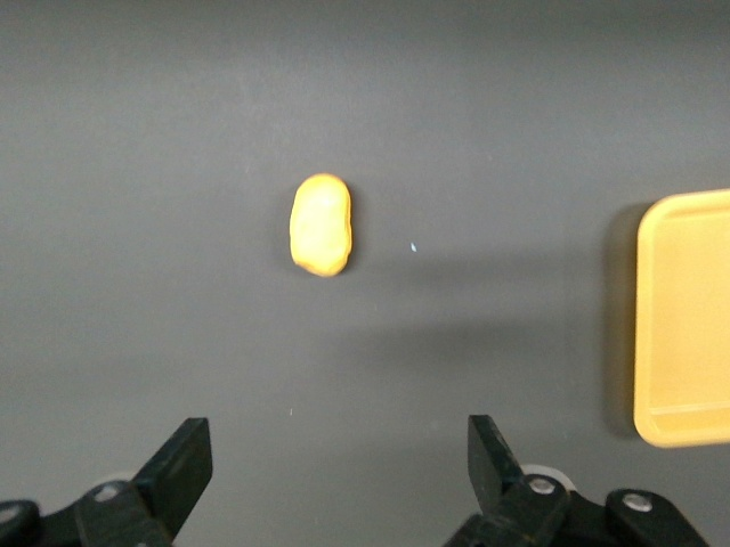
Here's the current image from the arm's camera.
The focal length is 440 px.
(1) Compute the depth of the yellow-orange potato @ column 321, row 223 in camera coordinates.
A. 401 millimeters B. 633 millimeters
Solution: A
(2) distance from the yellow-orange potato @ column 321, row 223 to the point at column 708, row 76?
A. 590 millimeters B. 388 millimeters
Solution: B
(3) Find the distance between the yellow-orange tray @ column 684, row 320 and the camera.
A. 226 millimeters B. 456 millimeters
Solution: B
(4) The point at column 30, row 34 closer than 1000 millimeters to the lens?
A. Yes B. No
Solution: A
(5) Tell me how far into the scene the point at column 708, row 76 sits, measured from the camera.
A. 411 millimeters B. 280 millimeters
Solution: A
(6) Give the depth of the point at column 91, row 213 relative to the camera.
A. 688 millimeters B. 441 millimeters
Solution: B
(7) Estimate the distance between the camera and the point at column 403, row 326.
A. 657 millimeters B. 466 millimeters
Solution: B
